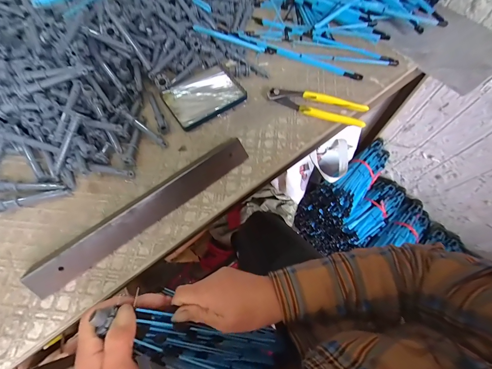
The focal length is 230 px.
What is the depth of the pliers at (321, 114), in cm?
39.6
